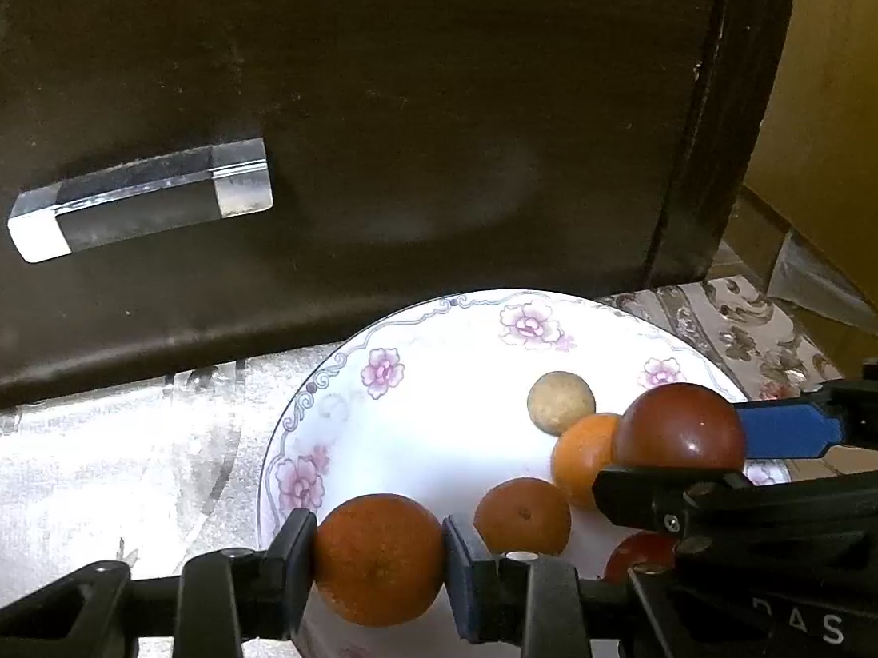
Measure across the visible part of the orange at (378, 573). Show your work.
Real span ≈ 3.2 cm
Edges: (378, 494), (378, 626)
Span in the image = 626 - 494 = 132 px
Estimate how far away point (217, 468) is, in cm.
22.0
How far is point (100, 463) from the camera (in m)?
0.22
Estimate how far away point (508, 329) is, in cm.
23.4
